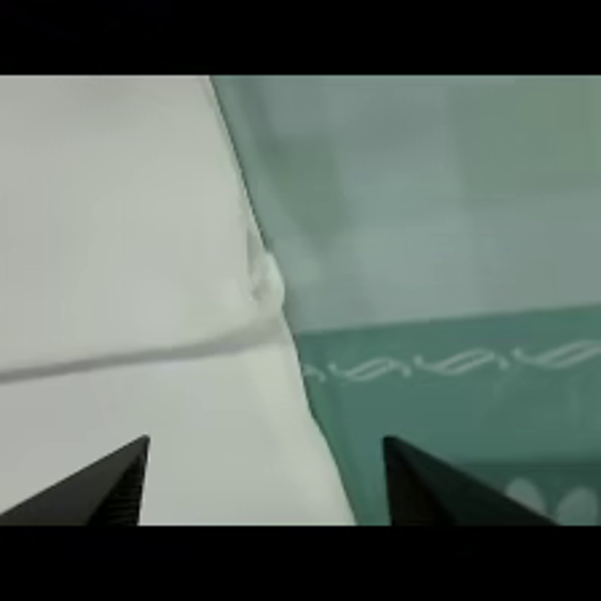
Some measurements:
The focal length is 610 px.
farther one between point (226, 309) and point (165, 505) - point (165, 505)
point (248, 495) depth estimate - 319 millimeters
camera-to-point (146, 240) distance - 277 millimeters
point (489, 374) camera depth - 242 millimeters
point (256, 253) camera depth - 259 millimeters
